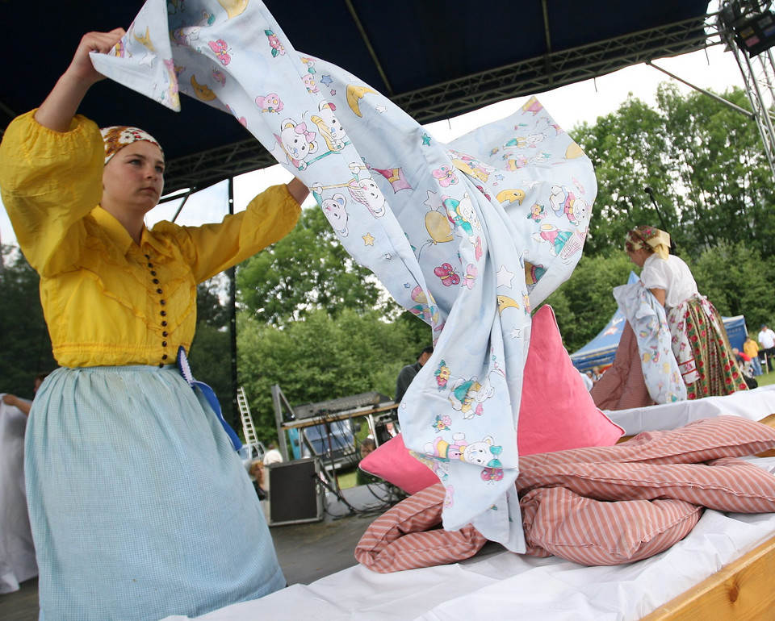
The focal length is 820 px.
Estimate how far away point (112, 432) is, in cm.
168.9
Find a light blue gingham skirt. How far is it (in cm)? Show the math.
Position in the image: (139, 499)
Opposite edges: (54, 371), (211, 608)
Size in the image = √((211 - 54)² + (608 - 371)²) = 284 px
Actual size ≈ 58.3 cm
Distance = focal length · actual size / size in the image = 820 · 58.3 / 284 = 168.3 cm
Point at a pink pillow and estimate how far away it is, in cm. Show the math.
Position in the image: (539, 412)
Opposite edges: (377, 475), (583, 383)
Size in the image = √((583 - 377)² + (475 - 383)²) = 226 px
Actual size ≈ 54.5 cm
Distance = focal length · actual size / size in the image = 820 · 54.5 / 226 = 197.7 cm
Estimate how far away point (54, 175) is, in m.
1.589
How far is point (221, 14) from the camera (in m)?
1.629
